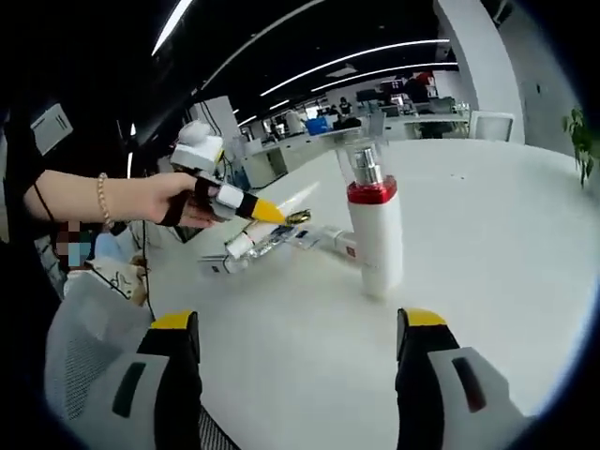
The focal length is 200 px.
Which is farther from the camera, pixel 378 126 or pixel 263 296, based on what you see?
pixel 378 126

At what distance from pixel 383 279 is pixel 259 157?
3835 mm

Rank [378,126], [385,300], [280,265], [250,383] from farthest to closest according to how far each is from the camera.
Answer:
[378,126]
[280,265]
[385,300]
[250,383]

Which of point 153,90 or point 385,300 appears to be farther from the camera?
point 153,90

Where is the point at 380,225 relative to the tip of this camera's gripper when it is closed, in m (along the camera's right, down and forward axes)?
(0.056, -0.055, 0.023)

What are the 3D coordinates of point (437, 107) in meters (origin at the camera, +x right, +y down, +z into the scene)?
(2.490, -2.104, 2.392)

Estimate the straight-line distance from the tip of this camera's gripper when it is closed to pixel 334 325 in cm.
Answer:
8.9

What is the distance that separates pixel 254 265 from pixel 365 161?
27.1 centimetres

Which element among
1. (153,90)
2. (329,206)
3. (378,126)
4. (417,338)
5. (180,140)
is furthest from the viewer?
(378,126)

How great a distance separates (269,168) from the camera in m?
3.85

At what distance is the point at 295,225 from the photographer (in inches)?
16.78

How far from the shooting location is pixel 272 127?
17.401ft

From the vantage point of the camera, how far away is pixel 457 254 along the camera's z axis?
199 millimetres

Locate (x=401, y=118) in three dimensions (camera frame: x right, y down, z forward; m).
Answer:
(1.429, -1.466, 2.157)

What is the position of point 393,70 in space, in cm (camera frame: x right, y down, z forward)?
(286.4, -462.7, 404.2)

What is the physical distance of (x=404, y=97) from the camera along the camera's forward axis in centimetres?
360.8

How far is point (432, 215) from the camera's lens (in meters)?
0.29

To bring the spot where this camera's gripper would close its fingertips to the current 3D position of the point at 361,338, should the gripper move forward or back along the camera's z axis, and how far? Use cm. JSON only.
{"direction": "forward", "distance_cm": 4.0}

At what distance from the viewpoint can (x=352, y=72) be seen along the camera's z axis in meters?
4.53

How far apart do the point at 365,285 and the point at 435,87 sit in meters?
6.69

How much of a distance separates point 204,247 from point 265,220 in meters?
0.32

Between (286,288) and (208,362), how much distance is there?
15.2 centimetres

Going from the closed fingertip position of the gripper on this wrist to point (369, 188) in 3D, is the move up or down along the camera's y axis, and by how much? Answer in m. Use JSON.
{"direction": "up", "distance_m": 0.084}

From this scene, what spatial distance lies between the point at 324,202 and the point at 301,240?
0.522 feet

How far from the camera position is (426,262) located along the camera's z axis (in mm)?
216

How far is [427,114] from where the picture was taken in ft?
7.38

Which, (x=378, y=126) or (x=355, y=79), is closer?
(x=378, y=126)
